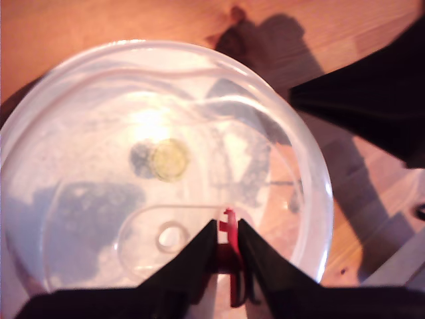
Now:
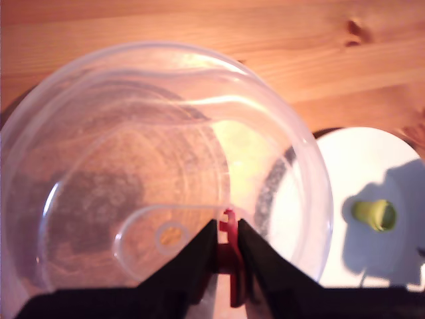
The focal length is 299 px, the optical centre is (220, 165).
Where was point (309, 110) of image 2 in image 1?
[46, 28]
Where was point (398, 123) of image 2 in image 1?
[196, 33]
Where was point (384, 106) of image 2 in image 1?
[171, 11]
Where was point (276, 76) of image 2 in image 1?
out of view
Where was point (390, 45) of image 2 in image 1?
out of view
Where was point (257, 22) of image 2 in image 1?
out of view
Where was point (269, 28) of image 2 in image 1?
out of view
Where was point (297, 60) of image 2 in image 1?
out of view
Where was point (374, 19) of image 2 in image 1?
out of view
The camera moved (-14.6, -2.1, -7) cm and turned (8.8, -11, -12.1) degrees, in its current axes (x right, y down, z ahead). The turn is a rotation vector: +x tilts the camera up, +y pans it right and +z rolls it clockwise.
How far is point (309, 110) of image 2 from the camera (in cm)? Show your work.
In image 1: (46, 28)
Lens distortion: small
Without the rotation = (46, 28) rotated by (-8.8, 11, 12.1) degrees = (146, 65)
Disparity in x = 146 - 309 = -163 px
Pixels from centre = 146 - 220 = -74 px
Depth = (focal length · move right - pixels from centre · move ahead) / disparity = (299 · (-14.6) - (-74) · (-7)) / (-163) = (-4365.4 - 518) / (-163) = -4883.4 / (-163) = 30.0 cm
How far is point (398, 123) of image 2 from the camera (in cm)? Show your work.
In image 1: (196, 33)
Lens distortion: small
Without the rotation = (196, 33) rotated by (-8.8, 11, 12.1) degrees = (275, 87)
Disparity in x = 275 - 398 = -123 px
Pixels from centre = 275 - 220 = 55 px
Depth = (focal length · move right - pixels from centre · move ahead) / disparity = (299 · (-14.6) - 55 · (-7)) / (-123) = (-4365.4 - (-385)) / (-123) = -3980.4 / (-123) = 32.4 cm
